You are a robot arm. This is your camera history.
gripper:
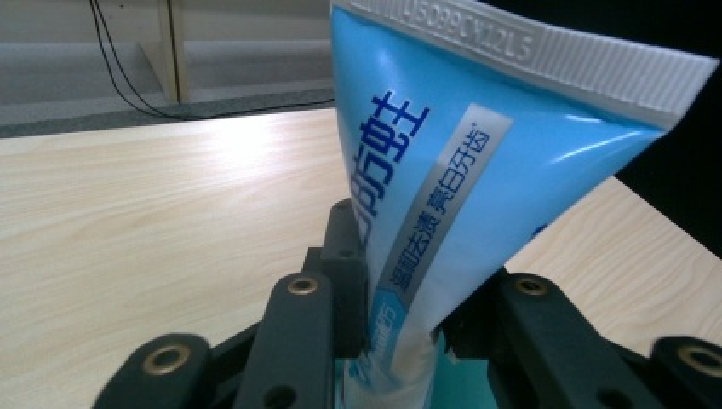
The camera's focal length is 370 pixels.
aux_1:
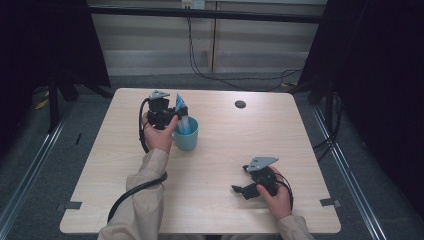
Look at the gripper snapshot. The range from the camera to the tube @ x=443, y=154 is 6 cm.
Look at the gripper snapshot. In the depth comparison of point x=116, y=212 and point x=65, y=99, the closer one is point x=116, y=212.
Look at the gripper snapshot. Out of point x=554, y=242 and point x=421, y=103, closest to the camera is point x=421, y=103.
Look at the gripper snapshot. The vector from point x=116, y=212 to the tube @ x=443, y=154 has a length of 27 cm.
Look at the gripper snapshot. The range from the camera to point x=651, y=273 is 37 cm.
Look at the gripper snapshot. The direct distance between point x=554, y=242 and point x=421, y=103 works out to 35 cm.
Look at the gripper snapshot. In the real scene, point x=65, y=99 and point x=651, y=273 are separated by 158 cm, point to point.
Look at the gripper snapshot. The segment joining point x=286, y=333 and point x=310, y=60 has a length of 194 cm.
